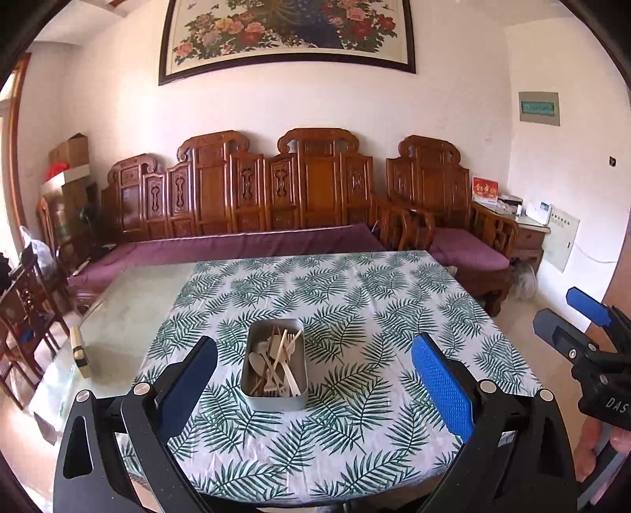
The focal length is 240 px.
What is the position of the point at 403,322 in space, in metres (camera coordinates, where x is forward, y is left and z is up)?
(0.603, -0.233, -0.143)

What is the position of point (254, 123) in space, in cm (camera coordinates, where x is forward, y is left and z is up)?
(133.8, 39.3, 93.9)

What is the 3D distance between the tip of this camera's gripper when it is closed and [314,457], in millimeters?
328

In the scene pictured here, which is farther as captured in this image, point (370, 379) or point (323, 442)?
point (370, 379)

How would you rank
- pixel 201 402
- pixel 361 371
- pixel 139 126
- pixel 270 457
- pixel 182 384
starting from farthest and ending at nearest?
pixel 139 126 → pixel 361 371 → pixel 201 402 → pixel 270 457 → pixel 182 384

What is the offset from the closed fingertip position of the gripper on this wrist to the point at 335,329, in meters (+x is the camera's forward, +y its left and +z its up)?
(0.459, -0.051, -0.116)

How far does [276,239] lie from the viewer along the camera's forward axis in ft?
4.488

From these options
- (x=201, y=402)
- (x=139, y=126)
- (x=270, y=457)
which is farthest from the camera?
(x=139, y=126)

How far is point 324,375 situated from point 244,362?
16.4 cm

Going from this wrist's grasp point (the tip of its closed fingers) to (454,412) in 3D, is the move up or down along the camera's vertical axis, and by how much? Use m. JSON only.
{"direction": "down", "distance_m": 0.019}

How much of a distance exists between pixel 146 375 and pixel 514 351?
0.927 meters

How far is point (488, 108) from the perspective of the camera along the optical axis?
4.202 feet

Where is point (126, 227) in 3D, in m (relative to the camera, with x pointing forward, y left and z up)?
(1.429, 1.454, 0.316)

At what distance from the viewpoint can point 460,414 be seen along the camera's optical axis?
0.064 metres

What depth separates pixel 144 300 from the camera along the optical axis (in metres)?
0.672

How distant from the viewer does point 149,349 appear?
497mm

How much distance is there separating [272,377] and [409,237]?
854 millimetres

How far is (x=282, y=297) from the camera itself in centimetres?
70.7

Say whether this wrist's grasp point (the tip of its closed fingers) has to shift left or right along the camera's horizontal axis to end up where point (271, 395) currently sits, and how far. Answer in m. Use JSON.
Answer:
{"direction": "left", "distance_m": 0.083}

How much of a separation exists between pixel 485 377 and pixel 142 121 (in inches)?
88.98

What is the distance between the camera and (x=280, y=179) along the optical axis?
57.19 inches

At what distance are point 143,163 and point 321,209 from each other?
135.7 cm

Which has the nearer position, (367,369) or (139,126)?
(367,369)

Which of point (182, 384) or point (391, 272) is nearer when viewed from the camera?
point (182, 384)

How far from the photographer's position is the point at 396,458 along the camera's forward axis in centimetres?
29.6

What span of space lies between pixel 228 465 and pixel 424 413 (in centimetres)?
36.6

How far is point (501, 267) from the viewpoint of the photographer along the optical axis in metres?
1.091
